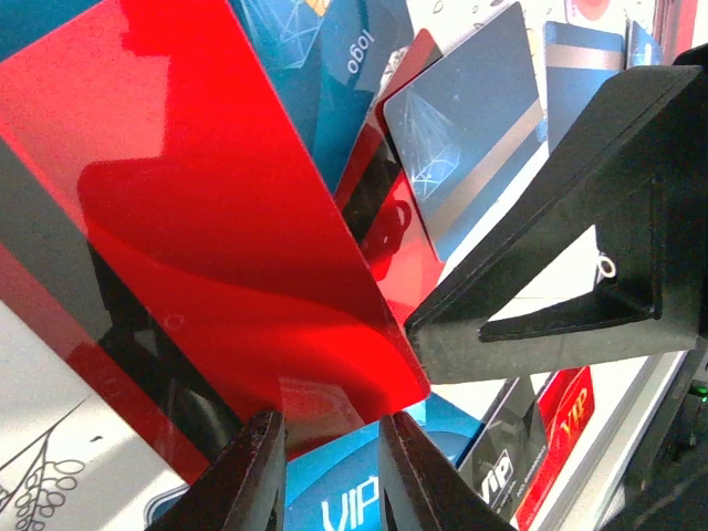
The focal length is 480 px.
If the end effector travels 0.05 meters straight along where it's pointed, does it stop short of the blue VIP card at (x=465, y=116)? Return a boolean.
Answer: true
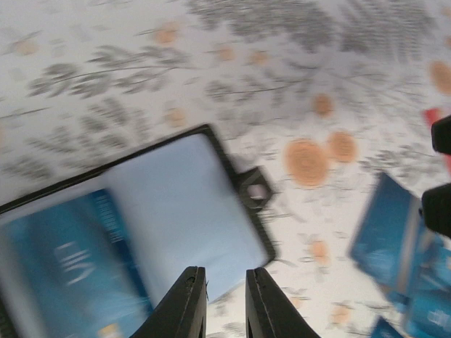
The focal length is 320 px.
If the end effector travels 0.18 meters straight along where it's pointed, does it stop short of the black card holder at (x=250, y=186)? Return a boolean.
Answer: false
